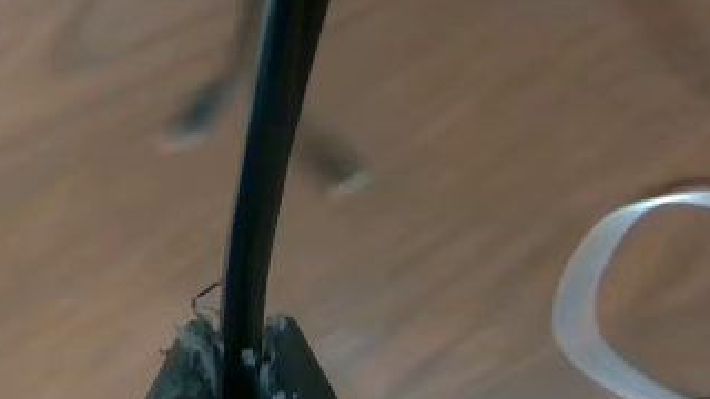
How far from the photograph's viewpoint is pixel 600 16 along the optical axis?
0.37m

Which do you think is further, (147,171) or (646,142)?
(147,171)

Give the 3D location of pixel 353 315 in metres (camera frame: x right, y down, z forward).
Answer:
(-0.002, 0.058, 0.374)

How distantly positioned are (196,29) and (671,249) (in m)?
0.26

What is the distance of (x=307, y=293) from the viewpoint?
37.7 cm

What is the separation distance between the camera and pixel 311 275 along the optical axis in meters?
0.38

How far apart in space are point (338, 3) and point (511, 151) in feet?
0.39

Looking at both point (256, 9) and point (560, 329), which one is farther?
point (256, 9)

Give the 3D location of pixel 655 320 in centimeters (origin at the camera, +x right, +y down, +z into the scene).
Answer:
(13.3, 5.3, 36.0)

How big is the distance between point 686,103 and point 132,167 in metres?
0.28

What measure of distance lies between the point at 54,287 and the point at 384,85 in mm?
216

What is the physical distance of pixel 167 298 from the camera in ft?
1.26

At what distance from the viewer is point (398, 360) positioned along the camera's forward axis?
370 mm

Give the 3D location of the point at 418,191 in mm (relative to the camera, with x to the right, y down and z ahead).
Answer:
(30, -5, 376)

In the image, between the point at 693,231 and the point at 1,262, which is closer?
the point at 693,231

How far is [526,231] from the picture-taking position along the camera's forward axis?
0.37 meters

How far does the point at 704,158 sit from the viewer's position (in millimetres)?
363

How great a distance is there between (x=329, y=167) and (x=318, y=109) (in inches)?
1.24

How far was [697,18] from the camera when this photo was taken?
1.207ft

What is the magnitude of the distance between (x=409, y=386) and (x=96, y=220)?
0.618 ft

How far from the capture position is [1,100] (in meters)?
0.41
